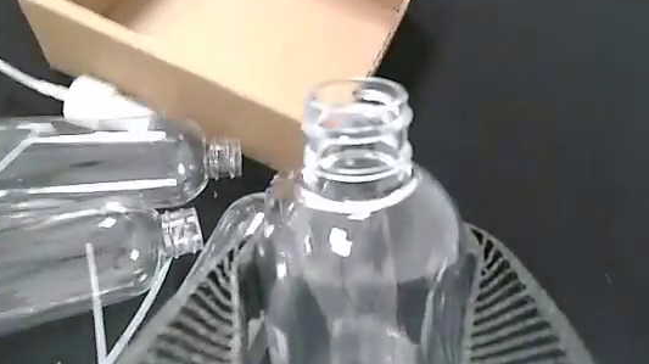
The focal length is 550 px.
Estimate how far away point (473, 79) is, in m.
0.33
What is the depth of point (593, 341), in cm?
26.5
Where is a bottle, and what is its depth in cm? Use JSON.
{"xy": [49, 160], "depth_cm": 23.8}
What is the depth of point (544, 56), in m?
0.35
